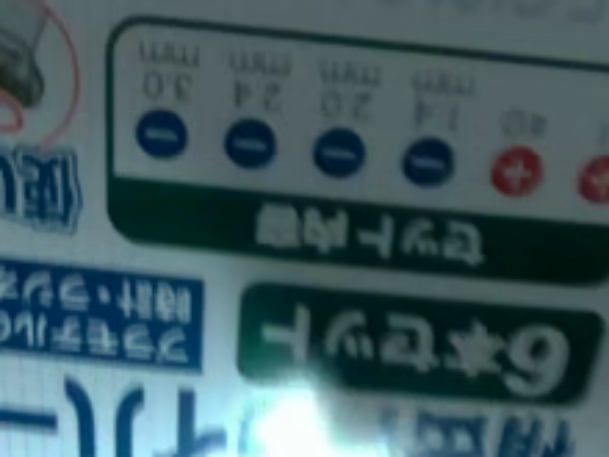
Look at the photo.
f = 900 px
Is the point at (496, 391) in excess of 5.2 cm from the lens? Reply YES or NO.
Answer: YES
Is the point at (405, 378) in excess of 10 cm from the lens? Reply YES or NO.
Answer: NO
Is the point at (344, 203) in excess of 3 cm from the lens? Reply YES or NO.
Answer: YES
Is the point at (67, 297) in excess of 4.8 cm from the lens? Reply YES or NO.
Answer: YES
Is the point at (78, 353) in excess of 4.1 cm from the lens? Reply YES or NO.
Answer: YES
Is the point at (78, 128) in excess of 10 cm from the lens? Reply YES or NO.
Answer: NO
